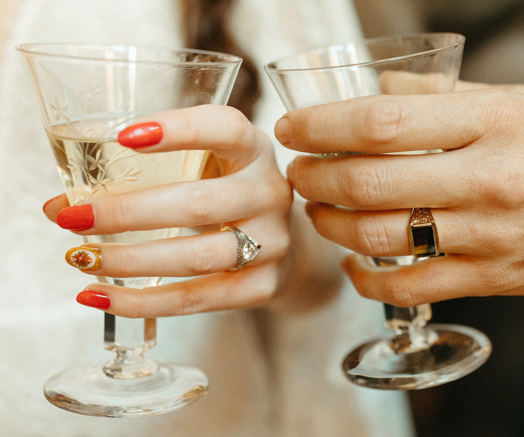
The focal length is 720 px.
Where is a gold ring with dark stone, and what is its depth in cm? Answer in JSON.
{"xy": [423, 234], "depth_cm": 27.7}
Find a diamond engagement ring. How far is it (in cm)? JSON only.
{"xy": [243, 247], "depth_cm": 28.8}
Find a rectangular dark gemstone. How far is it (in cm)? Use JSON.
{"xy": [424, 240], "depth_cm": 27.8}
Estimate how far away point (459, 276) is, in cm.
29.6
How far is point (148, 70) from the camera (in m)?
0.26
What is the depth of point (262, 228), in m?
0.30
